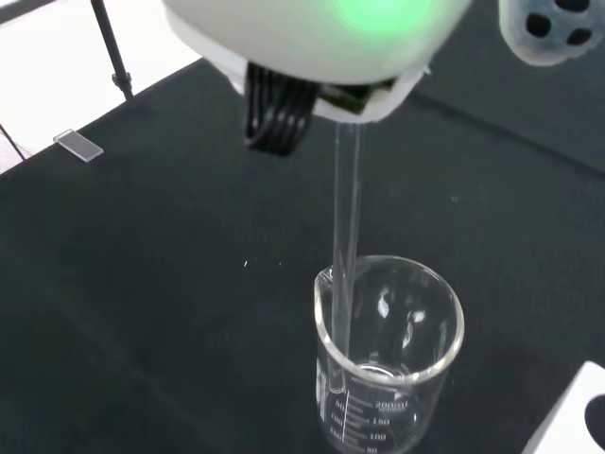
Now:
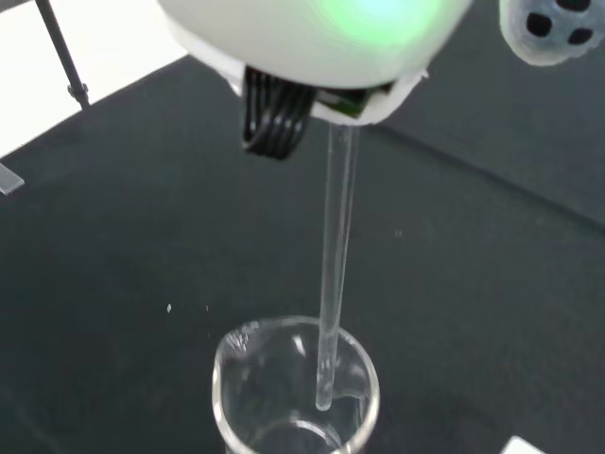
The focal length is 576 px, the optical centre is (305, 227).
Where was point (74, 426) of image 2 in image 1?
[168, 363]
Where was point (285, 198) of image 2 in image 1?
[344, 166]
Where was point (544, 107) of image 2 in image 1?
[588, 83]
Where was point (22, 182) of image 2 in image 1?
[101, 151]
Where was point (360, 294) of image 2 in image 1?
[421, 253]
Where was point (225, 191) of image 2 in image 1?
[288, 161]
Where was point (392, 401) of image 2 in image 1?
hidden
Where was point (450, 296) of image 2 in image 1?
[506, 255]
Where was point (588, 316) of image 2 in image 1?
out of view
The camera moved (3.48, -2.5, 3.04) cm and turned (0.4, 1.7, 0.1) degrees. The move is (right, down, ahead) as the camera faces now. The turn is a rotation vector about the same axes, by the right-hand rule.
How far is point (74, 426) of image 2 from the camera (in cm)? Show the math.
Same point in image 1: (168, 363)
Lens distortion: small
Corrected for the turn = (168, 363) rotated by (-0.4, -1.7, -0.1) degrees = (150, 369)
Disparity in x = 150 − 74 = 76 px
Pixels from centre = 150 − 305 = -155 px
Depth = (focal length × move right − pixels from centre × move ahead) ÷ disparity = (576 × 3.48 − (-155) × 3.04) ÷ 76 = (2004.48 − (-471.2)) ÷ 76 = 2475.68 ÷ 76 = 32.6 cm
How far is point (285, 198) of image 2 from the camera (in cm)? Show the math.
Same point in image 1: (344, 166)
Lens distortion: small
Corrected for the turn = (344, 166) rotated by (-0.4, -1.7, -0.1) degrees = (327, 170)
Disparity in x = 327 − 285 = 42 px
Pixels from centre = 327 − 305 = 22 px
Depth = (focal length × move right − pixels from centre × move ahead) ÷ disparity = (576 × 3.48 − 22 × 3.04) ÷ 42 = (2004.48 − 66.88) ÷ 42 = 1937.6 ÷ 42 = 46.1 cm
